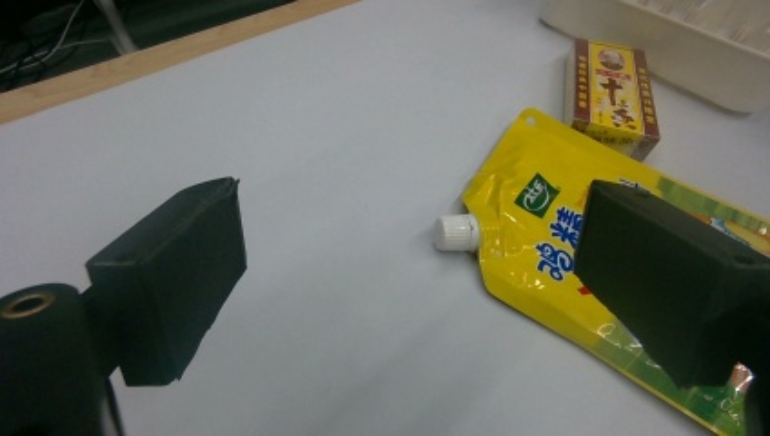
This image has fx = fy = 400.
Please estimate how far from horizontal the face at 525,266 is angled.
2°
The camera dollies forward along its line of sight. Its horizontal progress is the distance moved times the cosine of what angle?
52°
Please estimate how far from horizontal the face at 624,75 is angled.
0°
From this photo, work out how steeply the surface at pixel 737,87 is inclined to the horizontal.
84°
